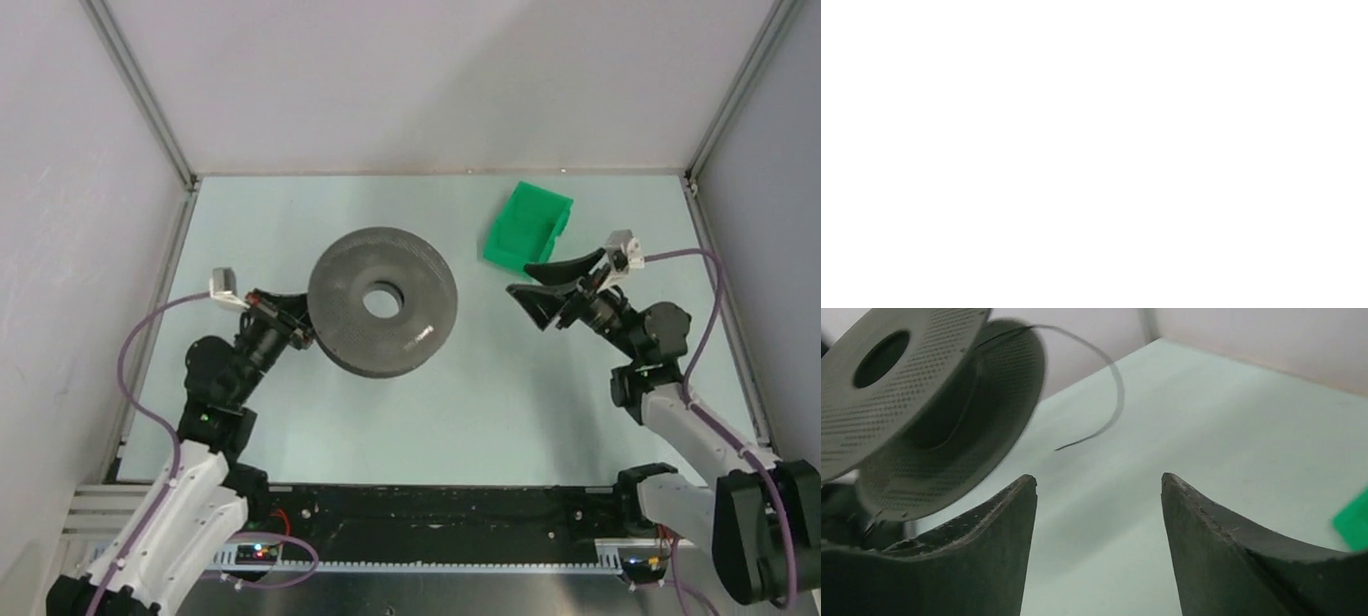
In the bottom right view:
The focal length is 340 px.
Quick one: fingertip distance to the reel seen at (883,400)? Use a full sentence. From the end effector fingertips to the reel seen at (883,400) it is 5.8 in.
